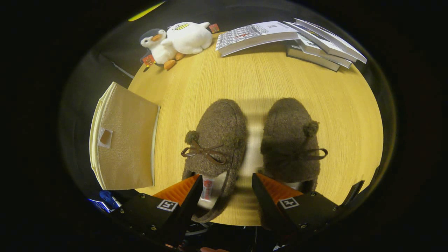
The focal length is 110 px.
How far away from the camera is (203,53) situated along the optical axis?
12.75 inches

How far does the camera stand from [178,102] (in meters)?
0.28

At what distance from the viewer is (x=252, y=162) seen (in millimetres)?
190

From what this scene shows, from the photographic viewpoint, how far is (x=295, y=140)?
12.6 cm

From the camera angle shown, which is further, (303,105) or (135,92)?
(135,92)

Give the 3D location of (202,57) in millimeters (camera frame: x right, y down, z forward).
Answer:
(-90, -296, 318)

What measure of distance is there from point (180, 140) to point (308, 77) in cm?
35.4

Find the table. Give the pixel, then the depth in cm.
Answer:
[262, 80], 22.8 cm

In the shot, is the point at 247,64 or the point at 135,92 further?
the point at 135,92

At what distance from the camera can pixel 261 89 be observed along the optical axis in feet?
0.73

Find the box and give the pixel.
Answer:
(122, 139)

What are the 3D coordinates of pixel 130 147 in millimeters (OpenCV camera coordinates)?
(-228, 44, 195)

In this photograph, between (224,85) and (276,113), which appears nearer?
(276,113)

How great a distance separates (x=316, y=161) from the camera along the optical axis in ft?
0.35

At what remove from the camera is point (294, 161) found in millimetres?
116

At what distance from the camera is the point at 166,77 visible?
0.34 metres

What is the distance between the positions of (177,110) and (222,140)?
188 mm

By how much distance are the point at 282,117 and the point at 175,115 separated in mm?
248

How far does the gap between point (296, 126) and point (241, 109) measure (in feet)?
0.39
